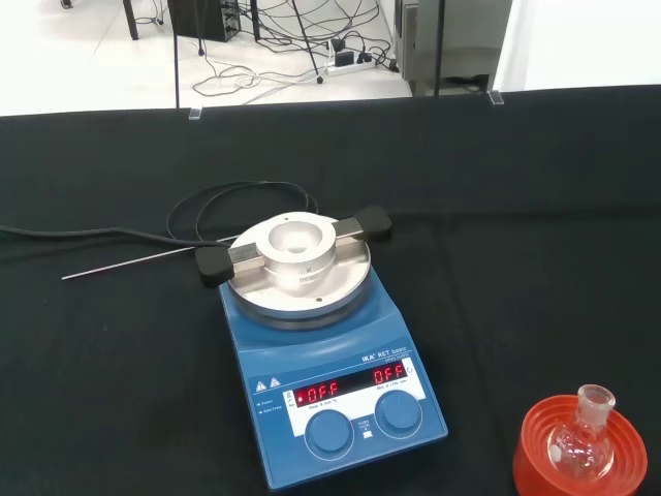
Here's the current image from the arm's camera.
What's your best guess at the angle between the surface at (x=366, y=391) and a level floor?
16°

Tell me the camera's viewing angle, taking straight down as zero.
50°

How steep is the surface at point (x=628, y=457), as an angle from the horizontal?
37°

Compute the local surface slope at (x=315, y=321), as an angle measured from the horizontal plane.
88°

